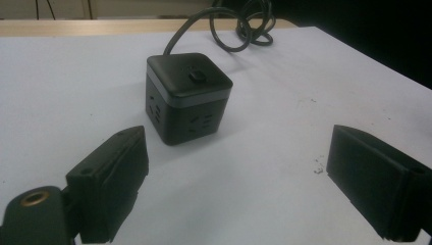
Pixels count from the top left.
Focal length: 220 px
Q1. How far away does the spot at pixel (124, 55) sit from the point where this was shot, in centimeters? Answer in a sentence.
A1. Along the camera's viewing axis, the spot at pixel (124, 55) is 28.2 cm out.

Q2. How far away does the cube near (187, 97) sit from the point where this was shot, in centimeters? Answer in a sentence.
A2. Along the camera's viewing axis, the cube near (187, 97) is 16.6 cm out.

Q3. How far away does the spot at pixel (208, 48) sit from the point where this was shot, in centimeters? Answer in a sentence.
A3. Along the camera's viewing axis, the spot at pixel (208, 48) is 35.1 cm out.

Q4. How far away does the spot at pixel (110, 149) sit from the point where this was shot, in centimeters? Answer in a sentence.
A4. Along the camera's viewing axis, the spot at pixel (110, 149) is 7.2 cm out.

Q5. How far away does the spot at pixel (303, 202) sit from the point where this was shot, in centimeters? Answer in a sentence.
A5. Along the camera's viewing axis, the spot at pixel (303, 202) is 18.8 cm out.

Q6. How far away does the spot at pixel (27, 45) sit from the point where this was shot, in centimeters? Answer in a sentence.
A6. Along the camera's viewing axis, the spot at pixel (27, 45) is 25.2 cm out.

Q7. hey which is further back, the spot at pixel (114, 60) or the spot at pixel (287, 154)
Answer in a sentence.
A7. Of the spot at pixel (114, 60) and the spot at pixel (287, 154), the one farther from the camera is the spot at pixel (114, 60).

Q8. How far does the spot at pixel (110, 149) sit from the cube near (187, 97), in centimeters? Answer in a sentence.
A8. The actual distance between the cube near (187, 97) and the spot at pixel (110, 149) is close to 9.9 cm.

